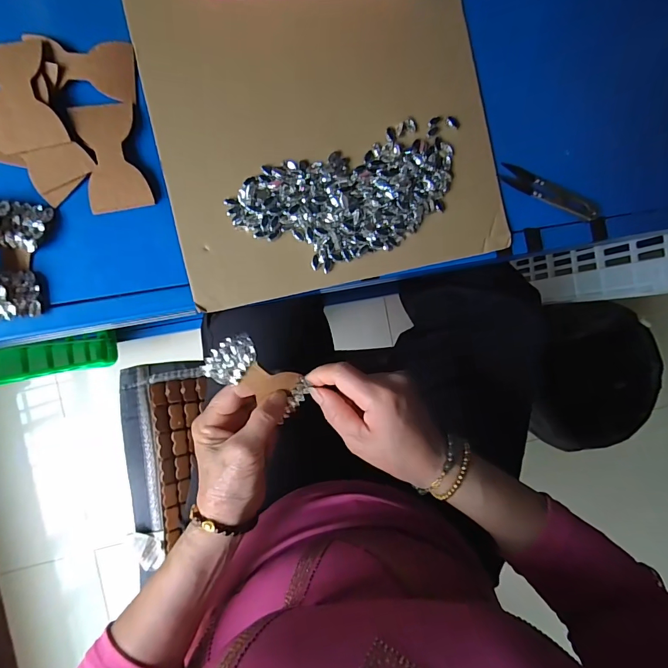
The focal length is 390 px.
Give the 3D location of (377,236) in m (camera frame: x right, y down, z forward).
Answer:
(0.038, -0.085, 0.338)

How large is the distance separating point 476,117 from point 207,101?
0.240 metres

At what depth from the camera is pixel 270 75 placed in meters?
0.334

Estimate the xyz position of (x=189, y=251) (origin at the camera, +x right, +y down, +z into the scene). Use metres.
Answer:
(-0.121, -0.069, 0.324)

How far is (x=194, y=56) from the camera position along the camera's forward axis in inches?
12.79

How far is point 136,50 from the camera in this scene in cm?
31.8

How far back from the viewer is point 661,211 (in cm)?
54.6

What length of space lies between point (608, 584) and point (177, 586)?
0.312 metres

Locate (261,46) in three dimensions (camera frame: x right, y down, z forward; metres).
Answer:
(-0.063, -0.247, 0.334)

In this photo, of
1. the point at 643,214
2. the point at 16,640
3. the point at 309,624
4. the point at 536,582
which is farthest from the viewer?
the point at 16,640

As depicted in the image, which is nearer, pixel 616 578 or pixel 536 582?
pixel 616 578

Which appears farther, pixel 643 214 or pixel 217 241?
pixel 643 214

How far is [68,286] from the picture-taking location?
313mm

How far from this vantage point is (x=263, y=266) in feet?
1.086

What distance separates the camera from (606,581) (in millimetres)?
283

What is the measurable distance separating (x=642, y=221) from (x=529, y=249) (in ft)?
1.161

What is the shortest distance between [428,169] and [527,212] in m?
0.106

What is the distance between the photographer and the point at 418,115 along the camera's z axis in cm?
35.2

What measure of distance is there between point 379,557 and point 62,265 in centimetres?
34.5

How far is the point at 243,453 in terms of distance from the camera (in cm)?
28.6

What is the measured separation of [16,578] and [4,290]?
3.383 feet

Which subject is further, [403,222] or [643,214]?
[643,214]

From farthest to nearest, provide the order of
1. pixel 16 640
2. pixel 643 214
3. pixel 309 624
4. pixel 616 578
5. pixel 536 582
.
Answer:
pixel 16 640
pixel 643 214
pixel 536 582
pixel 616 578
pixel 309 624
